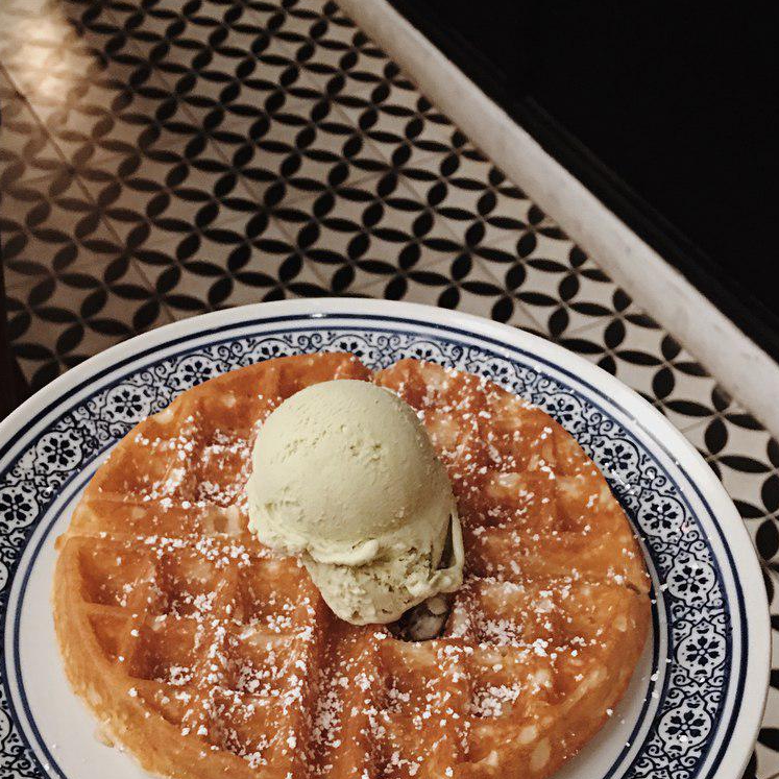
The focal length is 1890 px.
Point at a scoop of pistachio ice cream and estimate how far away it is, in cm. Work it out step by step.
Location: (358, 500)
Edges: (294, 395), (418, 601)
Size in the image = sqrt((418 - 294)**2 + (601 - 395)**2) = 240 px
True size ~ 7.1 cm
Depth = focal length * true size / size in the image = 1890 * 7.1 / 240 = 55.9 cm
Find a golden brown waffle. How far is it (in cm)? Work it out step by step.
Location: (334, 682)
Edges: (54, 610), (644, 628)
Size in the image = sqrt((644 - 54)**2 + (628 - 610)**2) = 590 px
True size ~ 17.6 cm
Depth = focal length * true size / size in the image = 1890 * 17.6 / 590 = 56.4 cm
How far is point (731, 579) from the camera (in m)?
0.57
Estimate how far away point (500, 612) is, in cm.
57.3
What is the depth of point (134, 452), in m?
0.59
